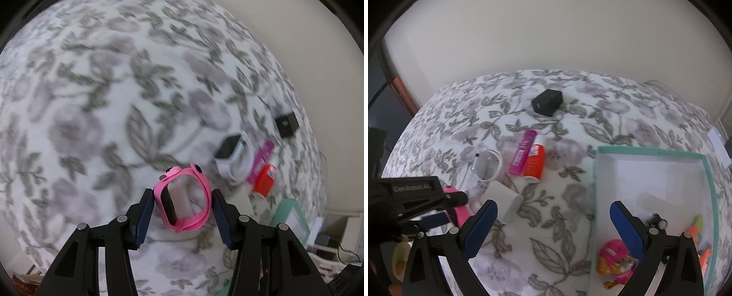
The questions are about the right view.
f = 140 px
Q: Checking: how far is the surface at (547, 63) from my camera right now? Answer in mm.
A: about 387 millimeters
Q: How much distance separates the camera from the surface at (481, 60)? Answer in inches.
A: about 16.3 inches
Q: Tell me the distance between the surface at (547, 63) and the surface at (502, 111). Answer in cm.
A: about 24.9 centimeters
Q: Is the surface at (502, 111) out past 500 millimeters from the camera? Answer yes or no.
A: no
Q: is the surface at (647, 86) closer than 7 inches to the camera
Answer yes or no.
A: no
